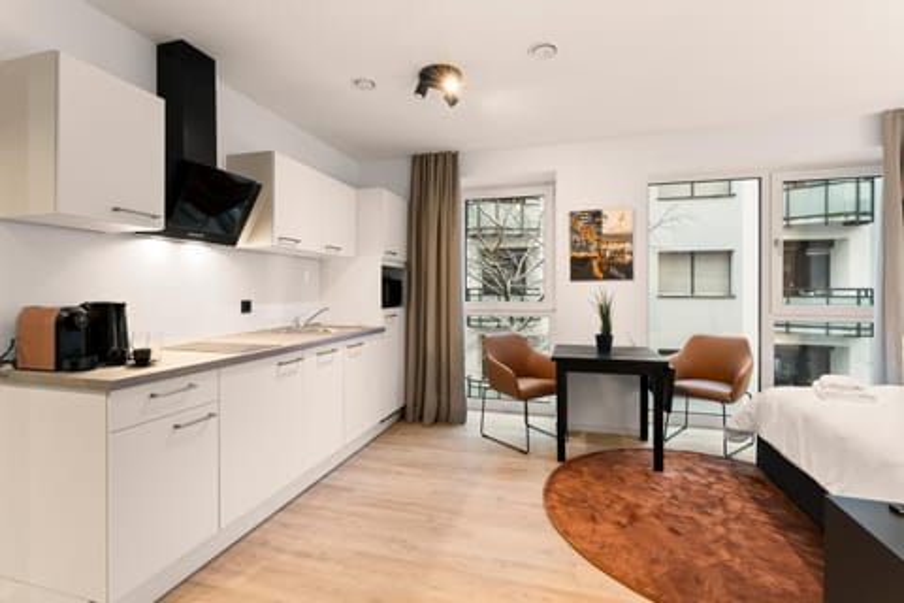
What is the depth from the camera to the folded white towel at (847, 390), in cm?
240.4
